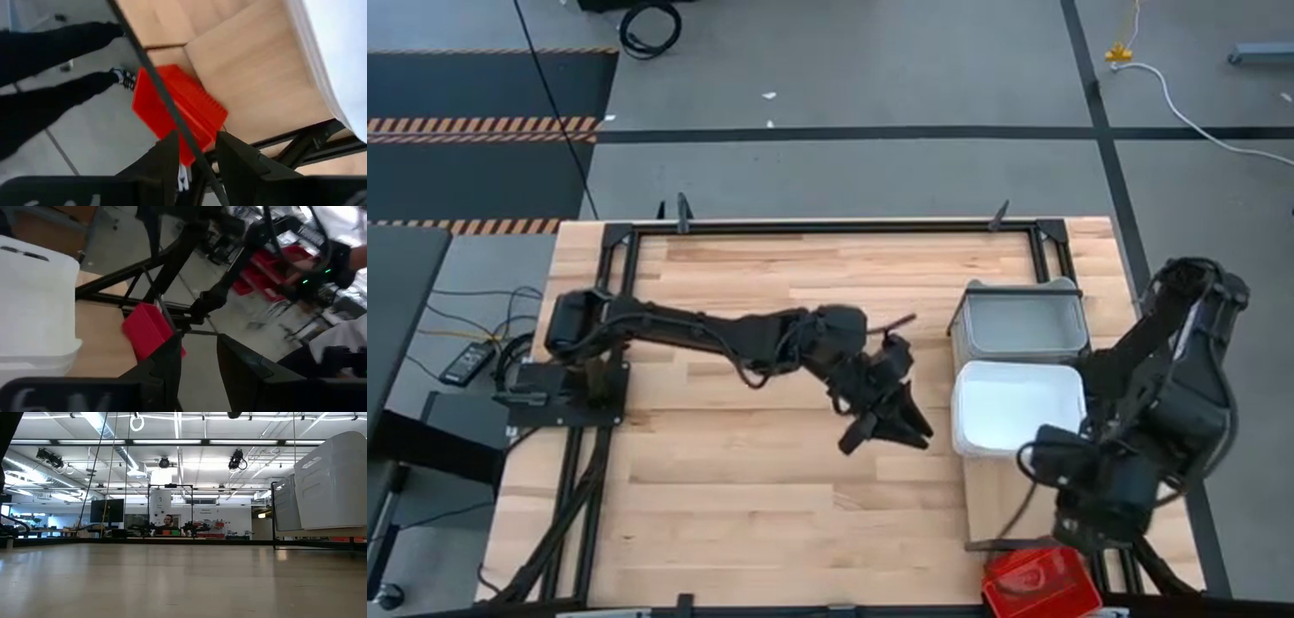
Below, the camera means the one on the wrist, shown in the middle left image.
1. What depth would a depth sensor at the camera report for the white basket at (34, 315) in m? Round it. Tell me briefly.
0.22 m from the camera.
2. Sideways move to line up with the white basket at (34, 315), please. Give it in m. Round it. Tell me briefly.
0.19 m to the left, approximately.
